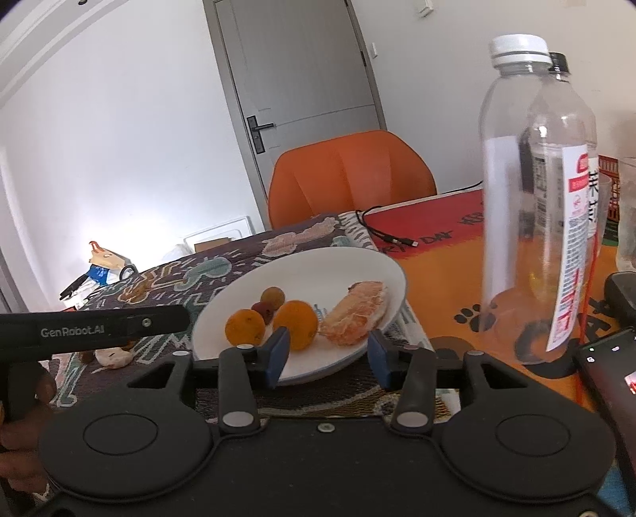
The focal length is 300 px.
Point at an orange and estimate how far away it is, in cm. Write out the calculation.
Location: (294, 315)
Edges: (281, 306), (312, 340)
Size in pixels = √((312 - 281)² + (340 - 306)²) = 46 px
Real size ≈ 3.9 cm
Distance = focal length · real size / size in pixels = 300 · 3.9 / 46 = 25.4 cm
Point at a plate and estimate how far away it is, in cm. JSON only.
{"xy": [317, 277], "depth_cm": 34.3}
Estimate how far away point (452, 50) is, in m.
0.75
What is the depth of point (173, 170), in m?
1.63
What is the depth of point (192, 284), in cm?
46.9
